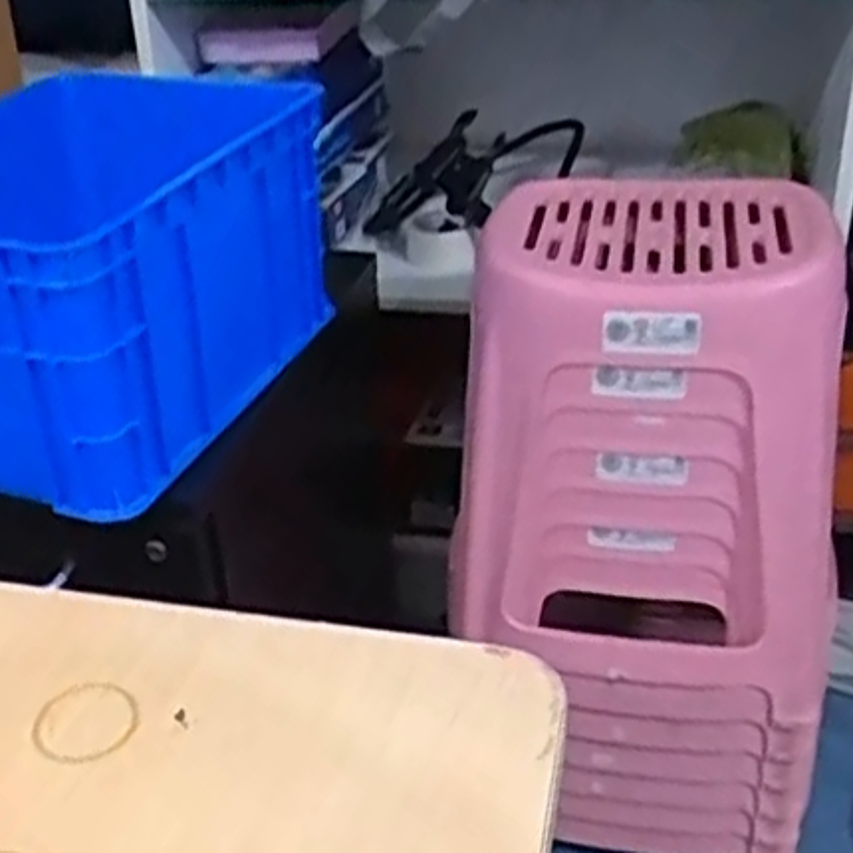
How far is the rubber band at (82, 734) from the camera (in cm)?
54.2
